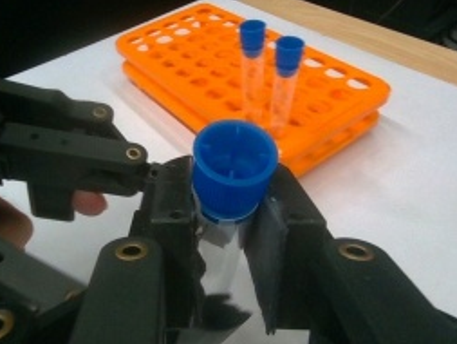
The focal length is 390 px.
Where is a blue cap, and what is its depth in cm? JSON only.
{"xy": [233, 147], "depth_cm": 8.9}
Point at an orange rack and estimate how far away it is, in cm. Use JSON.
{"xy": [181, 51], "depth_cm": 37.3}
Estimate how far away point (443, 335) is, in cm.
5.1
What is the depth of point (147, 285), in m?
0.062
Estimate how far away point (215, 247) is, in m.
0.094
